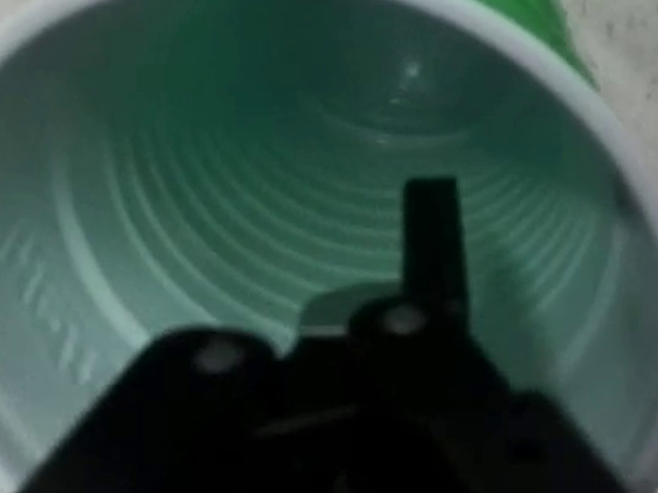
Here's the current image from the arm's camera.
Input: Find the real distance, not the image one, between the spot at (x=567, y=480) and the spot at (x=380, y=32).
(a) 100 millimeters
(b) 240 millimeters
(c) 155 millimeters
Output: (c) 155 millimeters
Input: The spot at (x=67, y=487) vs the spot at (x=428, y=315): is the first one farther from the camera?
(a) No
(b) Yes
Output: (a) No
Input: Which is closest to the camera between the spot at (x=380, y=32) and the spot at (x=567, y=480)?
(a) the spot at (x=567, y=480)
(b) the spot at (x=380, y=32)
Output: (a) the spot at (x=567, y=480)
Input: Compute the depth of the spot at (x=592, y=44) in camera coordinates.
(a) 238 millimeters
(b) 347 millimeters
Output: (a) 238 millimeters
Input: Estimate how far the spot at (x=67, y=487) lies from the spot at (x=428, y=315) in the physical scene.
(a) 41 millimeters
(b) 73 millimeters
Output: (a) 41 millimeters
